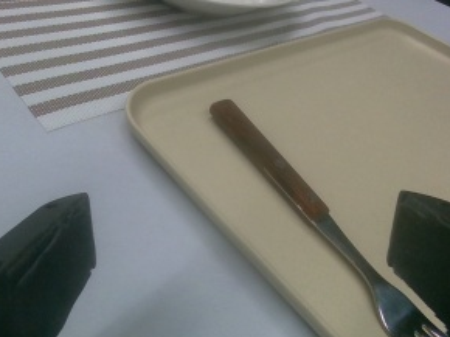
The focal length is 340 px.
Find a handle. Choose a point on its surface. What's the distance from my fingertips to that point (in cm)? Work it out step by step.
Where the fingertips would meet: at (236, 208), depth ≈ 11.4 cm
Handle: at (231, 120), depth ≈ 21.1 cm
Forward = object depth - fingertip depth = 21.1 - 11.4 = 9.7 cm
Right of the fingertips ≈ 0.5 cm
Down from the fingertips ≈ -4.9 cm
Distance = √(forward² + right² + down²) = √(9.7² + 0.5² + (-4.9)²) = 10.9 cm
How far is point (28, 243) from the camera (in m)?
0.067
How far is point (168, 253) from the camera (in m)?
0.158
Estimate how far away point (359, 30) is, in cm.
35.9
